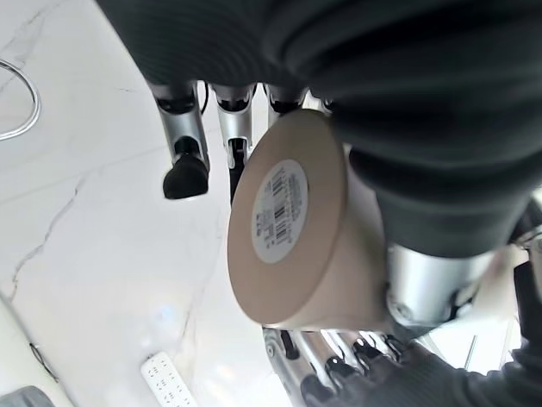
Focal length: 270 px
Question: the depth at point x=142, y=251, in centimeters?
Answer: 78.8 cm.

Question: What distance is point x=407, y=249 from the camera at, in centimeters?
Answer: 7.0 cm.

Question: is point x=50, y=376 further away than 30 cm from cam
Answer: Yes.

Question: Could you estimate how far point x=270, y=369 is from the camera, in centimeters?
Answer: 81.9 cm.

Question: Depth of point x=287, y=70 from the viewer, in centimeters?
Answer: 7.6 cm.

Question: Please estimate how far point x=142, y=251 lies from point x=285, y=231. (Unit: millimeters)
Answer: 809 mm.

